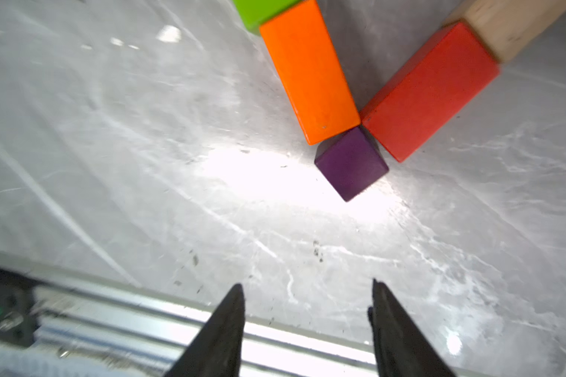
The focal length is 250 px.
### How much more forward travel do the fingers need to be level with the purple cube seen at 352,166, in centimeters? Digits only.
5

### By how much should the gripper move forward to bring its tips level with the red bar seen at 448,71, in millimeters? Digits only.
57

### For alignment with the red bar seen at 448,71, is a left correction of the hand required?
No

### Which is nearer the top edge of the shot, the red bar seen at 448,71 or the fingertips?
The red bar seen at 448,71

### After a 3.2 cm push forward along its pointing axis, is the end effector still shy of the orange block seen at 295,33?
Yes

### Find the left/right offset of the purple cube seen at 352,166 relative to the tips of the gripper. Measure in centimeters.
right 3

